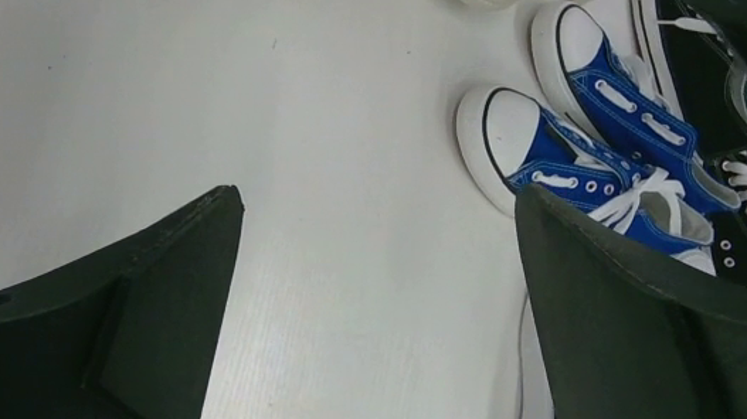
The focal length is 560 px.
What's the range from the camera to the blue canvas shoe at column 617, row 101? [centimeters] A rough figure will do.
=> approximately 48 centimetres
